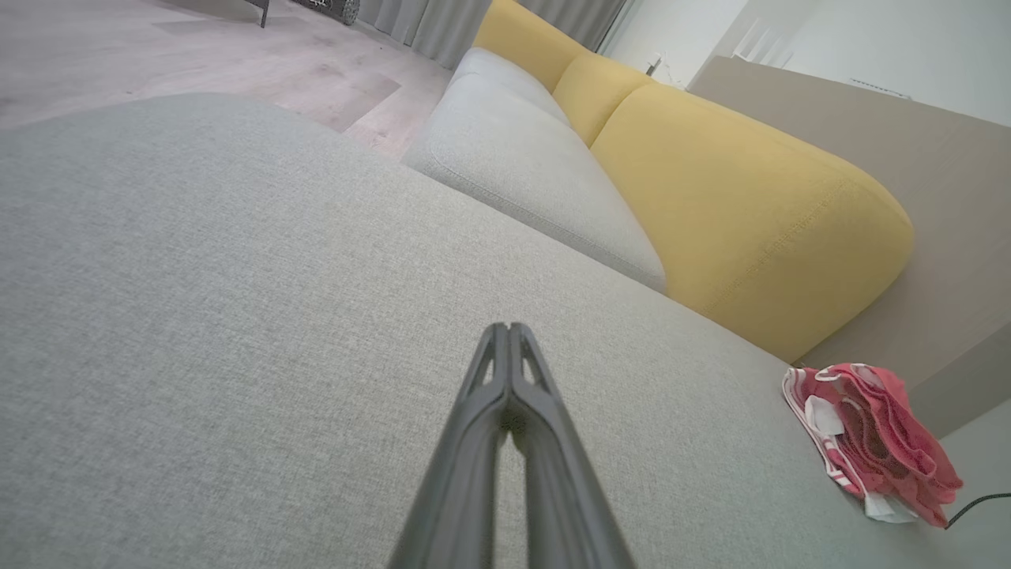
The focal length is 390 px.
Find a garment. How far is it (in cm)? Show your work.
Position in the image: (872, 442)
Edges: (828, 366), (920, 519)
Apparent size = sqrt((920 - 828)**2 + (519 - 366)**2) = 179 px
Actual size ~ 18.3 cm
Depth = focal length * actual size / apparent size = 390 * 18.3 / 179 = 39.9 cm
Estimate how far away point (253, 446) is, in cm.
16.3
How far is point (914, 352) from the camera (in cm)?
66.7
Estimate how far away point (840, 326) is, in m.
0.769
